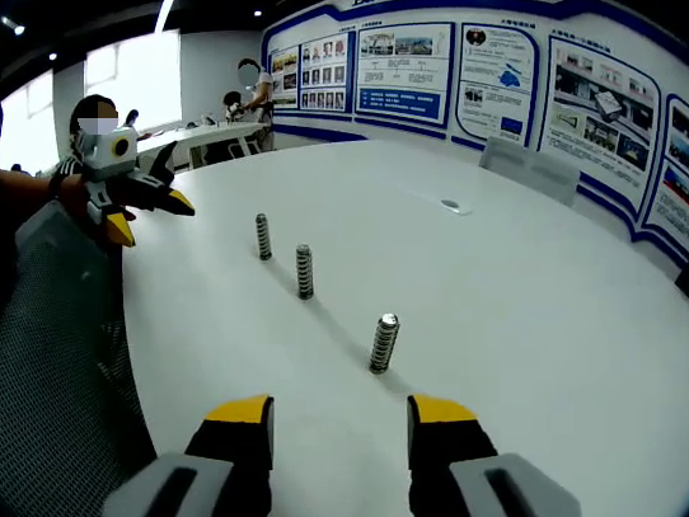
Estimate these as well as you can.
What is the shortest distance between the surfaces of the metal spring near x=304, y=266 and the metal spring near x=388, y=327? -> 98 mm.
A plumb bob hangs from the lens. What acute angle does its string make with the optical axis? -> 56°.
